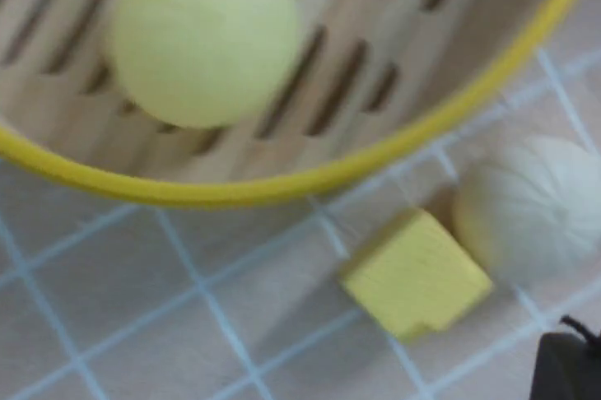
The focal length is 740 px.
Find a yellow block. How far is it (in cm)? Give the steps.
Location: (414, 278)
Endpoints: (375, 236), (453, 323)
Span in the image = √((453 - 375)² + (323 - 236)²) = 117 px
True span ≈ 3.8 cm
Depth = focal length · true span / span in the image = 740 · 3.8 / 117 = 24.0 cm
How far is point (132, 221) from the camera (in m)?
0.263
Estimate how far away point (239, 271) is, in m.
0.265
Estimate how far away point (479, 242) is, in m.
0.242
